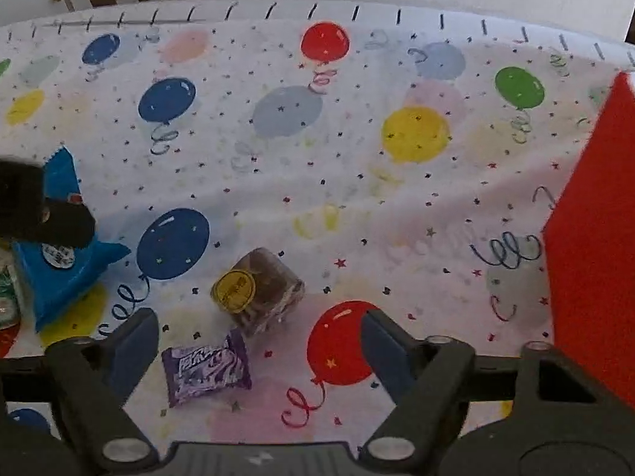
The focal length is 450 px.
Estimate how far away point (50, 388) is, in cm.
7.6
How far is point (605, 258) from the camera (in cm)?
13.5
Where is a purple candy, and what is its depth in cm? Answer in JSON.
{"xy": [207, 368], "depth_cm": 18.7}
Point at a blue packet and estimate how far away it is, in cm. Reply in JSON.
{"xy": [65, 272], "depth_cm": 21.3}
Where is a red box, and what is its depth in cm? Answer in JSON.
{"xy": [627, 278], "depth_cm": 11.6}
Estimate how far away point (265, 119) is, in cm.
29.0
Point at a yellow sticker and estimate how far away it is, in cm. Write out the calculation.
Position in the image: (237, 290)
Opposite edges: (220, 305), (251, 274)
Span in the image = √((251 - 220)² + (305 - 274)²) = 44 px
Real span ≈ 1.9 cm
Depth = focal length × real span / span in the image = 450 × 1.9 / 44 = 19.4 cm
